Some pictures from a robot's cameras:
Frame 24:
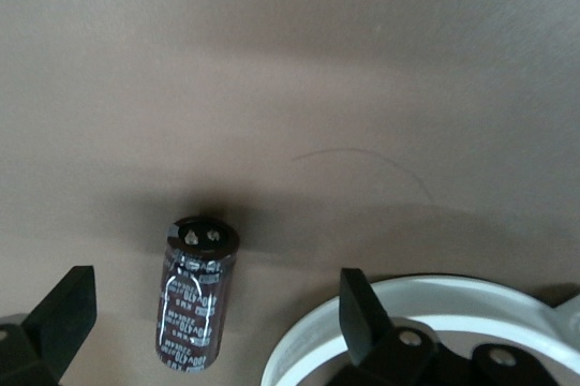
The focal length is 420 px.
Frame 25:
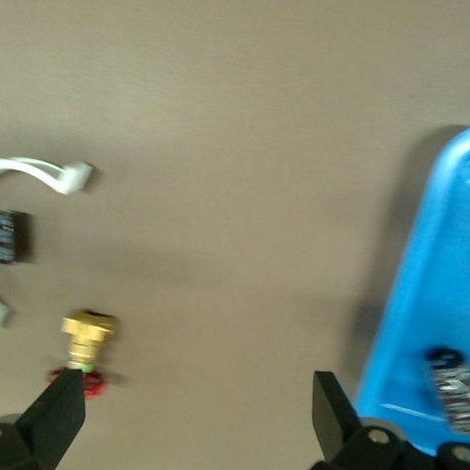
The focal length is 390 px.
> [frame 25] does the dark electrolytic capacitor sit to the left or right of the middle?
Right
